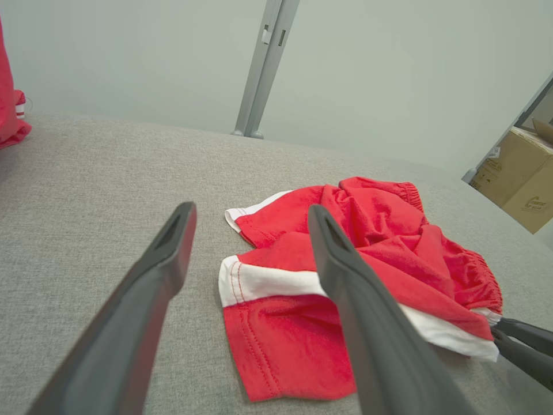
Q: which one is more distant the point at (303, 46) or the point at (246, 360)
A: The point at (303, 46) lies farther out.
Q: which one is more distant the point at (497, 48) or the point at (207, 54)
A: The point at (497, 48) lies farther out.
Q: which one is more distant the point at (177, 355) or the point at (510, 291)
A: The point at (510, 291) lies farther out.
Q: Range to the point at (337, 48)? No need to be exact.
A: 26 inches, roughly.
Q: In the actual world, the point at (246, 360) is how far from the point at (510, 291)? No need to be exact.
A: Looks like 12 inches.
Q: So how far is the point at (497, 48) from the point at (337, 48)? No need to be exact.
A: 19 inches or so.
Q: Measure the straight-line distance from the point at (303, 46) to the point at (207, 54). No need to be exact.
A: roughly 9 inches
